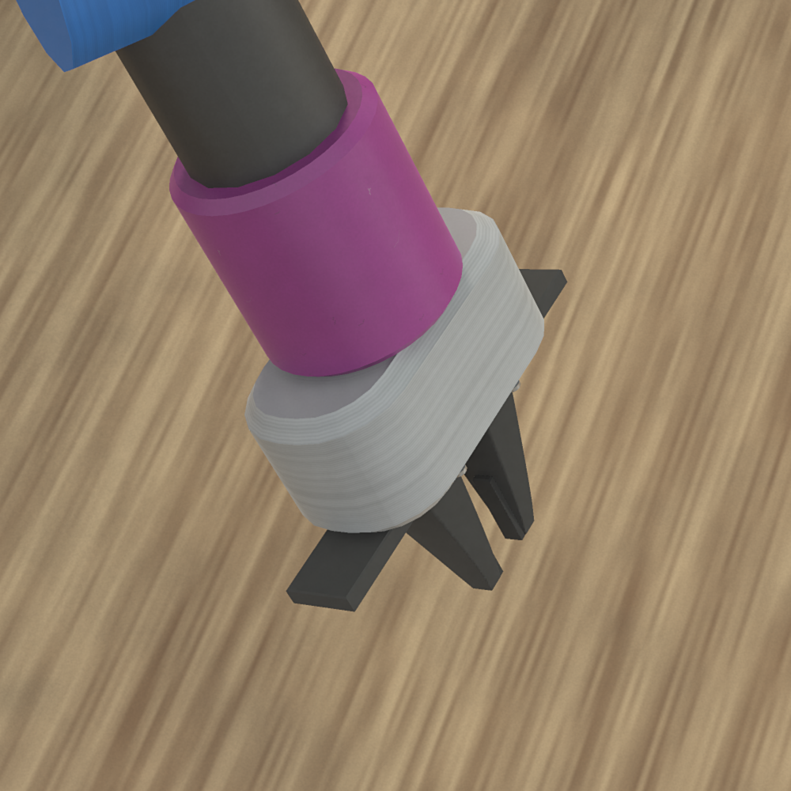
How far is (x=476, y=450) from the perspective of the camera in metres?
0.633

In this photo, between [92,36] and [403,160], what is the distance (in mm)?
96

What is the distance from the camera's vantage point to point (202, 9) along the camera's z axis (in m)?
0.512

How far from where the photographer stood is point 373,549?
0.585 metres

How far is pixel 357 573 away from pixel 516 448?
0.262 ft

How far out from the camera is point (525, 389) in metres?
0.773

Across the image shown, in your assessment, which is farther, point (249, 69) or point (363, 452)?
point (363, 452)

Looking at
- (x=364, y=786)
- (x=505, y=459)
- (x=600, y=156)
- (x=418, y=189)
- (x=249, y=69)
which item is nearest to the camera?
(x=249, y=69)

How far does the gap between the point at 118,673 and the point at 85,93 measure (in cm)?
24.3

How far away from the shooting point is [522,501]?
646 millimetres

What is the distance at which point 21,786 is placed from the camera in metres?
0.701

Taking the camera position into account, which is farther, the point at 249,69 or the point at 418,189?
the point at 418,189

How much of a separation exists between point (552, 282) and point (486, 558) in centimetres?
8.5

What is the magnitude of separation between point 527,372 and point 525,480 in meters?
0.136

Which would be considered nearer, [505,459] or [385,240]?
[385,240]

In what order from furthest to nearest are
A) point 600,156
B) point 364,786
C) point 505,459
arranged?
point 600,156, point 364,786, point 505,459

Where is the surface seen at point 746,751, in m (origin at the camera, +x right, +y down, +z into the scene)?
(0.116, 0.118, 0.708)

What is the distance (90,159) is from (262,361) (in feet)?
0.370

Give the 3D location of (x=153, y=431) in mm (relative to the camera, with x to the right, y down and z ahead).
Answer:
(-87, 13, 764)

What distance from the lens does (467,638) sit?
28.60 inches

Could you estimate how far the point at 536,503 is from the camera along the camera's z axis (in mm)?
751

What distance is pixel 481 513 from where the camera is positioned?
74.9 centimetres

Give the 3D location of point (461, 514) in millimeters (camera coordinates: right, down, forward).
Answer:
(19, 34, 616)
